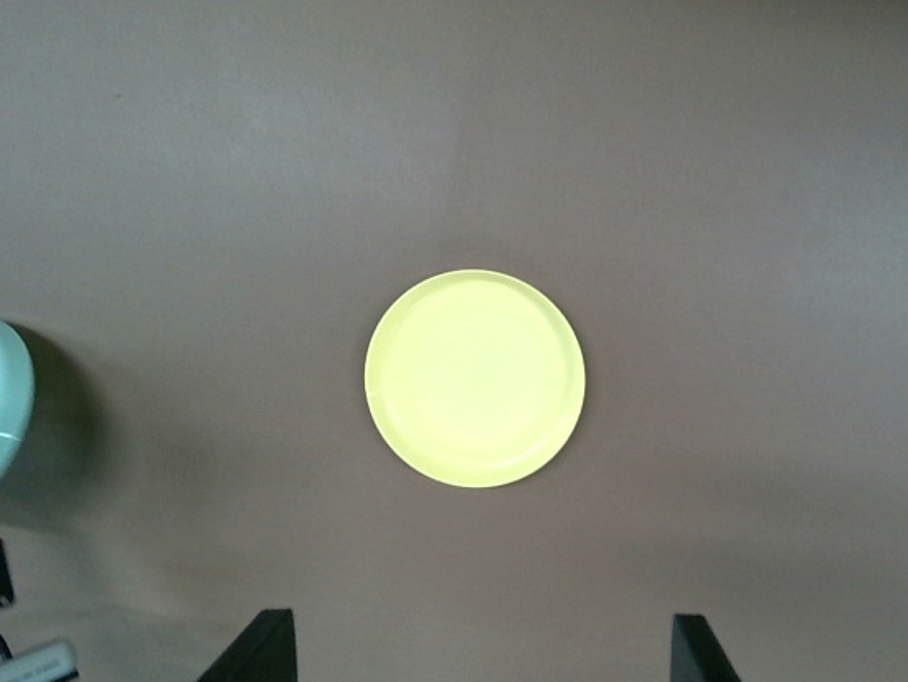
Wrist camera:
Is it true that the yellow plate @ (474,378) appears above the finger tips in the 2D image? Yes.
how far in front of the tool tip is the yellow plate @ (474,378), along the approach 392 mm from the fingertips.
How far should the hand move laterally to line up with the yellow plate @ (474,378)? From here, 35 mm to the left.
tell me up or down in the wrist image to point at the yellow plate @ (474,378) Go up to aim at the yellow plate @ (474,378).
